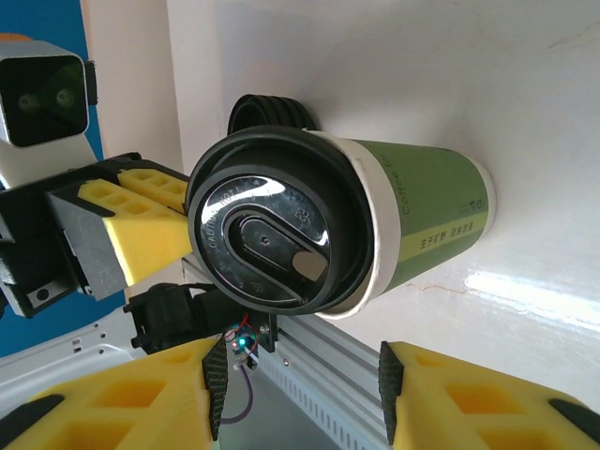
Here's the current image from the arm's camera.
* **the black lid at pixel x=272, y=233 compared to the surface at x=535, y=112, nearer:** the black lid at pixel x=272, y=233
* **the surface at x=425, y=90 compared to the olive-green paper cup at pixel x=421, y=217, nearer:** the olive-green paper cup at pixel x=421, y=217
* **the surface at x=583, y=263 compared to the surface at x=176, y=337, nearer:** the surface at x=583, y=263
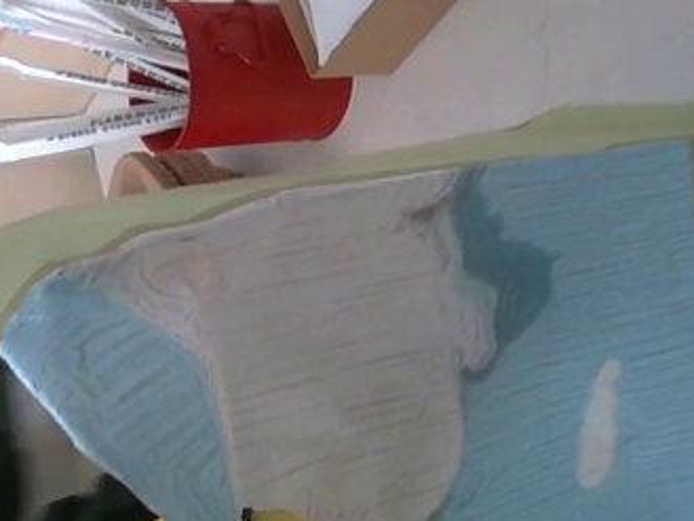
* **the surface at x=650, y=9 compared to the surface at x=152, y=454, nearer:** the surface at x=152, y=454
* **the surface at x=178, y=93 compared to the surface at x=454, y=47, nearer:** the surface at x=454, y=47
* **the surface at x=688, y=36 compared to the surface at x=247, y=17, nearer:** the surface at x=688, y=36
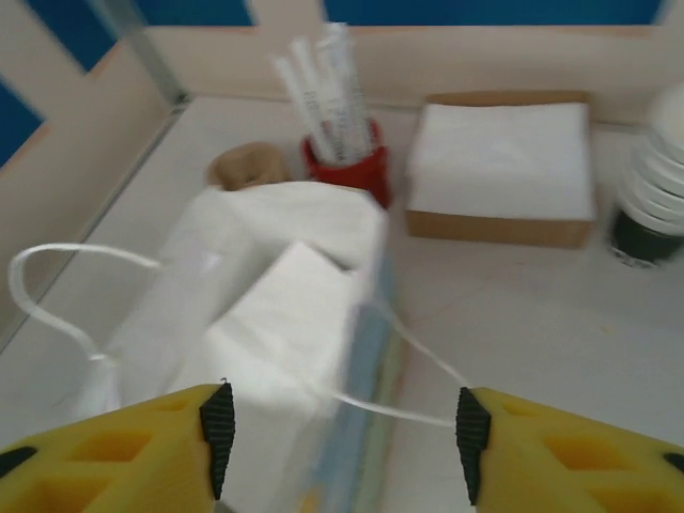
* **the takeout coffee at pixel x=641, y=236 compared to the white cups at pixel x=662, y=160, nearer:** the white cups
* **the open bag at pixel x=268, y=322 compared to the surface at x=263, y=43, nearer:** the open bag at pixel x=268, y=322
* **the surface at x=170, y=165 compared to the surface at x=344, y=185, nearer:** the surface at x=344, y=185
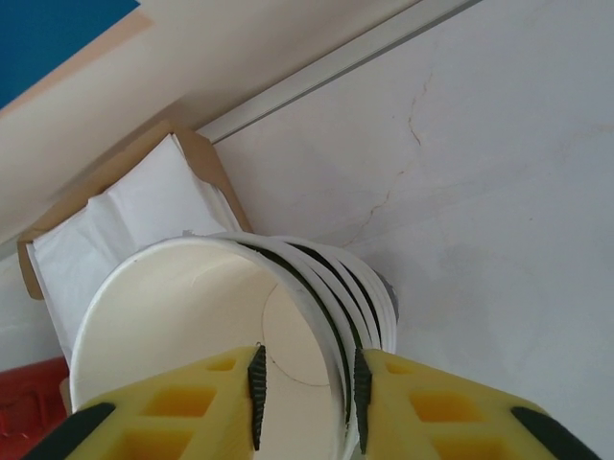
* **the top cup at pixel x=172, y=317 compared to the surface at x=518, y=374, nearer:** the top cup at pixel x=172, y=317
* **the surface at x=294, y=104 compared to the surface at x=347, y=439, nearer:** the surface at x=347, y=439
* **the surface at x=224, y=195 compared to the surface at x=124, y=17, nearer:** the surface at x=124, y=17
